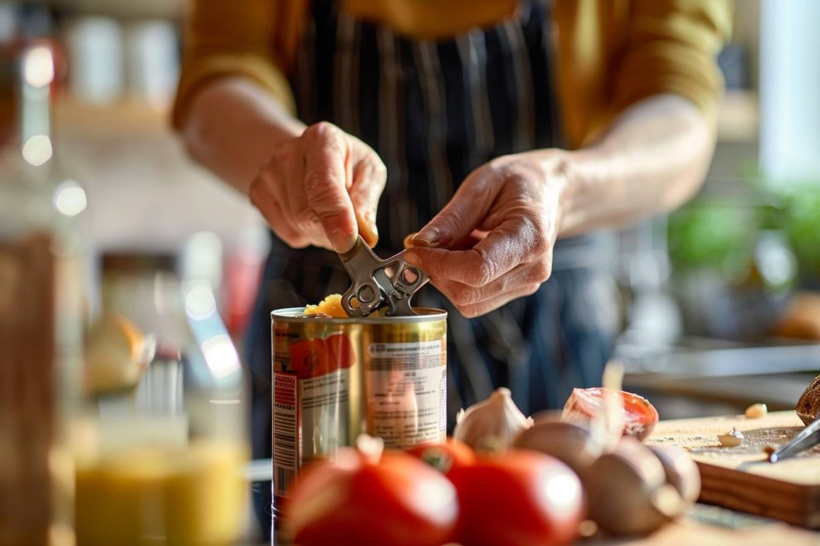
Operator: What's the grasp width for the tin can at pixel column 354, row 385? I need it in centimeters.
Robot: 7.7 centimeters
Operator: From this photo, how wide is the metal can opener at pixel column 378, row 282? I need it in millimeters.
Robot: 37 millimeters
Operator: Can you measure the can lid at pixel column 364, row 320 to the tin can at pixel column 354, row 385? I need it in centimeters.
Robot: 2.8 centimeters
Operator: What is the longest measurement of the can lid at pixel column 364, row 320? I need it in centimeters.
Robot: 7.5 centimeters
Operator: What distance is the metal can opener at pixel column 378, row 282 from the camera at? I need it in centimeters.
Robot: 67.2 centimeters
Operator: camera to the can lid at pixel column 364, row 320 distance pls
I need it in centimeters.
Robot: 62.6 centimeters
